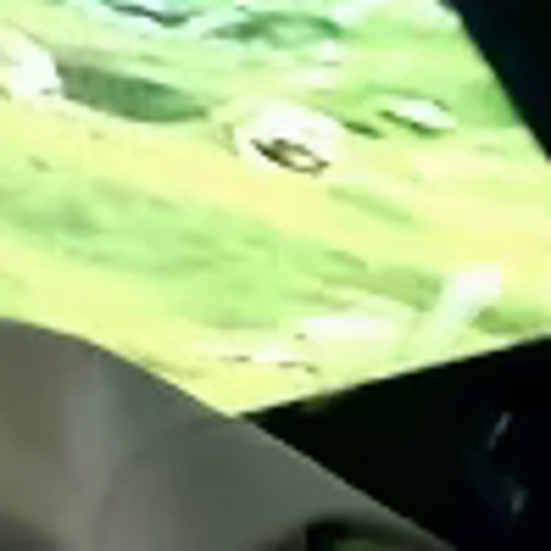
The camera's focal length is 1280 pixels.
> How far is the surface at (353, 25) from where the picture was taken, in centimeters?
19.4 centimeters
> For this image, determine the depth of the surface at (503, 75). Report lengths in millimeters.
191 millimeters
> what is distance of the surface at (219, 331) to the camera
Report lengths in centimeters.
22.1 centimeters
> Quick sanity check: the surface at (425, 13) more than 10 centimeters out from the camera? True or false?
true
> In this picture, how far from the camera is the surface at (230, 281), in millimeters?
216 millimeters
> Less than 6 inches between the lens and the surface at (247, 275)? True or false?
false
